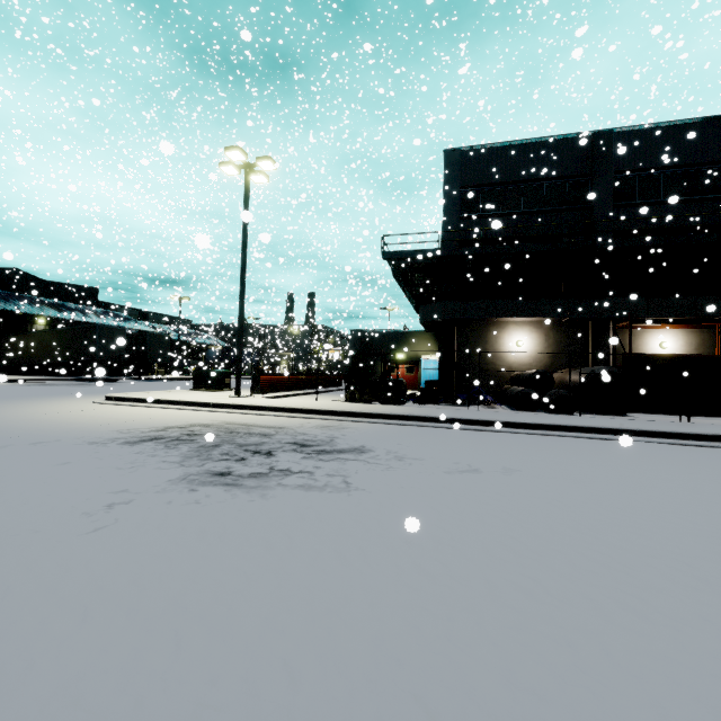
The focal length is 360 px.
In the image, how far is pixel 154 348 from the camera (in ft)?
110

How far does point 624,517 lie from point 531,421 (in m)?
6.26

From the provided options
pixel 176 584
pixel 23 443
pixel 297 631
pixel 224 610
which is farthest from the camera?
pixel 23 443

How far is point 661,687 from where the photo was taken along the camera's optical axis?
1.71 m

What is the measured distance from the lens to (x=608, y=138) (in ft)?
64.4

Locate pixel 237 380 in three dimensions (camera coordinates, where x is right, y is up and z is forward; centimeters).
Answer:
(-516, -82, 1508)

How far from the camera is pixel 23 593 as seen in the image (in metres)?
2.24

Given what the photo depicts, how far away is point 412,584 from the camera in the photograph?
8.14 feet

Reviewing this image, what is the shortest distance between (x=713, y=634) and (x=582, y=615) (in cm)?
69

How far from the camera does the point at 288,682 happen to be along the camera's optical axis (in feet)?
5.52

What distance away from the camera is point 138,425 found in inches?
345

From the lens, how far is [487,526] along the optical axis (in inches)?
137

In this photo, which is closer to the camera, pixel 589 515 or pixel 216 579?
pixel 216 579

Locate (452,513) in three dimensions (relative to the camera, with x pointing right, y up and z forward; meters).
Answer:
(0.96, -1.60, 3.78)

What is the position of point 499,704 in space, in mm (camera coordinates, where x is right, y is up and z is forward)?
(615, -1522, 1594)

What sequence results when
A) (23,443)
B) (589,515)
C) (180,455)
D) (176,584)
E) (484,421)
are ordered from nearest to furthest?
(176,584) < (589,515) < (180,455) < (23,443) < (484,421)

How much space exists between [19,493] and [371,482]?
396 centimetres

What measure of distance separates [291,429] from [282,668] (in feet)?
23.9

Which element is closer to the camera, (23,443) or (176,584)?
(176,584)

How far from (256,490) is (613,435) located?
9.22m

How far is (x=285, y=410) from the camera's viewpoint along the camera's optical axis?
38.3 ft

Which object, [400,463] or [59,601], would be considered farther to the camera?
[400,463]

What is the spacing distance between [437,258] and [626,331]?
1076 cm
